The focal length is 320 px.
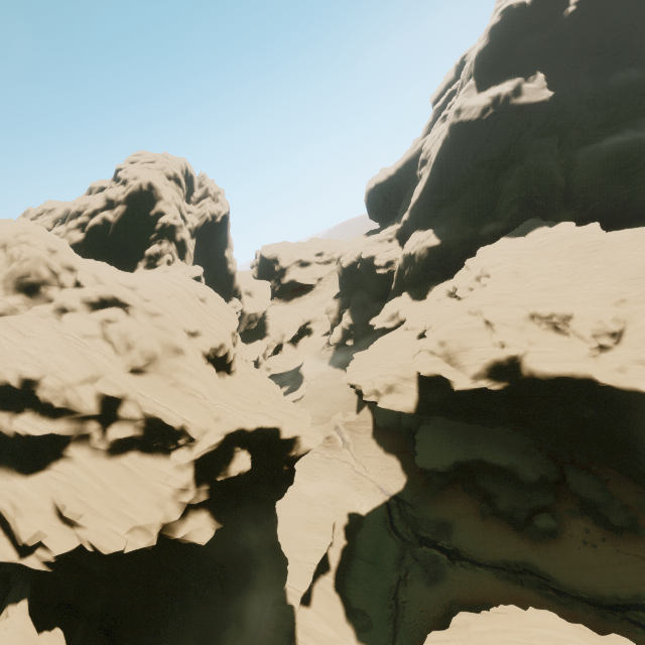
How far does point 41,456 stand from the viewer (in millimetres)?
23250

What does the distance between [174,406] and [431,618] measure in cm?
2943

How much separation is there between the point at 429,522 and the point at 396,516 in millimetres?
4059

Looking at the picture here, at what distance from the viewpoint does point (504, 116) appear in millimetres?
46438

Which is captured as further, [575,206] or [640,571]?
[575,206]

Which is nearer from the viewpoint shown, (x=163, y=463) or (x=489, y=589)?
(x=163, y=463)

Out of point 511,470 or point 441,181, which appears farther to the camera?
point 441,181

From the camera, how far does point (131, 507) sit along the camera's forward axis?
21.8 meters

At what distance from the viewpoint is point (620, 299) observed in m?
26.7

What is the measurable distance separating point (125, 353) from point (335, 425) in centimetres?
3535

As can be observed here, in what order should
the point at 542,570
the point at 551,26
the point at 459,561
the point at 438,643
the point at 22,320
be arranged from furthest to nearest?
the point at 551,26
the point at 459,561
the point at 22,320
the point at 542,570
the point at 438,643

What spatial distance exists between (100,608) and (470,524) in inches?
1292

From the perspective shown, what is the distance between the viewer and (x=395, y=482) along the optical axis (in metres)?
43.2

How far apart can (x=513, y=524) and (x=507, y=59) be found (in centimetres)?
6442

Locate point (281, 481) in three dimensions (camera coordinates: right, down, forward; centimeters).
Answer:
(-333, 1297, 2634)

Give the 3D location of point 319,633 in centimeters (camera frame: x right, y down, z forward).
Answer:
(-23, 2805, 2909)

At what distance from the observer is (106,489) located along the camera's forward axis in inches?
881

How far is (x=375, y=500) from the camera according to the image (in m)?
42.0

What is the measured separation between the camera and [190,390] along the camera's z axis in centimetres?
2694

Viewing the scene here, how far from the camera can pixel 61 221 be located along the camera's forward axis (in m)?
44.6

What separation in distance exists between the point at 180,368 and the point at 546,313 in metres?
32.3

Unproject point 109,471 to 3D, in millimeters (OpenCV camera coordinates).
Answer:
(-15305, 10674, 23156)

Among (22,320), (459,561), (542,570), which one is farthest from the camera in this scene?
(459,561)
